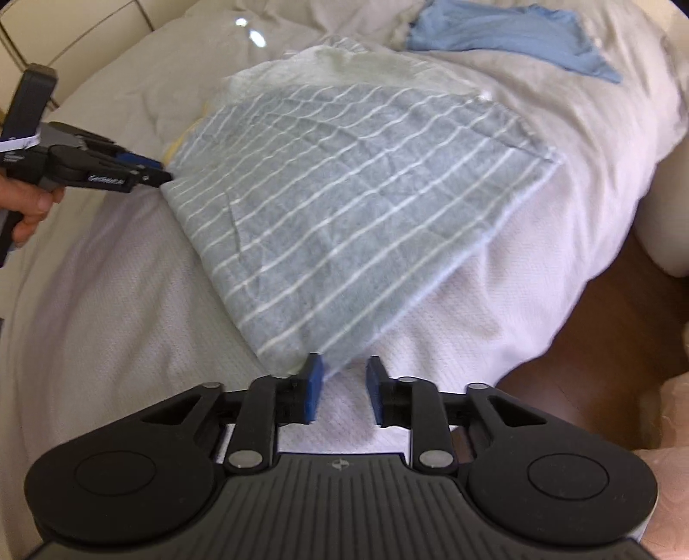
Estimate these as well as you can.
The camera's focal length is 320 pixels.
The real-world distance between point (110, 409) and point (343, 236) is approximately 0.200 metres.
The real-world distance between point (507, 324) and point (103, 313) is approximately 0.292 metres.
The real-world distance between point (594, 146) and point (590, 152) is approximately 0.014 metres.
From where the picture was taken, point (343, 236) is about 0.184 metres away.
